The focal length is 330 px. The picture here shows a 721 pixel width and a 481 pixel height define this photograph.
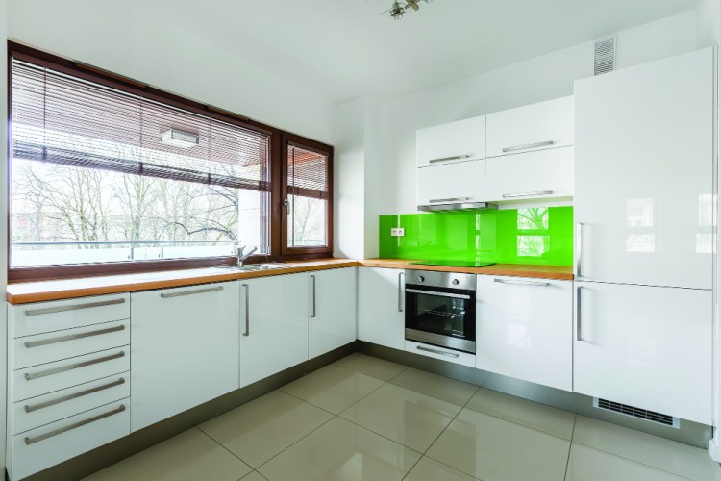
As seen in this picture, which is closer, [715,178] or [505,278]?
[715,178]

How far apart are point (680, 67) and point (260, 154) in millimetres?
2894

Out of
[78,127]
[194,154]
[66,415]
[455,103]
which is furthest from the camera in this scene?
[455,103]

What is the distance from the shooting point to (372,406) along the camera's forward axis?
7.25ft

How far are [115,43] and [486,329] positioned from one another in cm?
308

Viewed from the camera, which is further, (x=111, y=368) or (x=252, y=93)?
(x=252, y=93)

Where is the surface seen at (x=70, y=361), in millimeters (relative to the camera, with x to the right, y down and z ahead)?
(-1310, 545, 1471)

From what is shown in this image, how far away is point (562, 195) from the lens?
88.4 inches

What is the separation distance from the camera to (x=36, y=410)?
54.4 inches

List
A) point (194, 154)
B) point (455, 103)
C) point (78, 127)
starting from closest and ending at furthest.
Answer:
point (78, 127) → point (194, 154) → point (455, 103)

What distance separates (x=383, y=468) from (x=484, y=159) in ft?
7.23

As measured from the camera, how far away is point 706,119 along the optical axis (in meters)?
1.67

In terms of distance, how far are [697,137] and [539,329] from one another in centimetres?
133

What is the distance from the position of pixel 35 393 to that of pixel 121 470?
0.56 meters

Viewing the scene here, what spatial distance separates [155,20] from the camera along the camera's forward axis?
218cm

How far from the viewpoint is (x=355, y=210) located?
346 cm

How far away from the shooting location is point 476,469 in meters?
1.60

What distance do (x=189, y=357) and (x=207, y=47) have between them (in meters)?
2.22

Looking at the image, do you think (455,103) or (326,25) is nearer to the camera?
(326,25)

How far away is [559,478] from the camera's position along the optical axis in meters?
1.54

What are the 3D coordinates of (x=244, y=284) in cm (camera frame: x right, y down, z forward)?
(-77, 29, 216)

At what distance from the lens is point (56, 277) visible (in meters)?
1.84

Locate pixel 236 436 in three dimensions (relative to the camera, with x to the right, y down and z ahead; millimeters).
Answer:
(-719, 1129, 1879)
